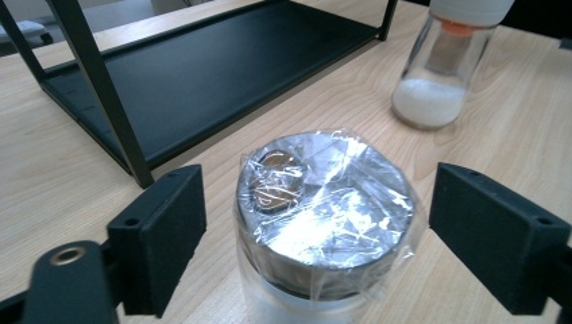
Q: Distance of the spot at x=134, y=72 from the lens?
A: 0.421 m
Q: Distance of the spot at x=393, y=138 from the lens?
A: 0.365 m
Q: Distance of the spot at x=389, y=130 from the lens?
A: 0.377 m
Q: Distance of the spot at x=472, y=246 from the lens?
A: 0.080 m
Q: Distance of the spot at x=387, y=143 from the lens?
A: 0.358 m
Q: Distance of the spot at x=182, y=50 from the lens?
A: 0.479 m
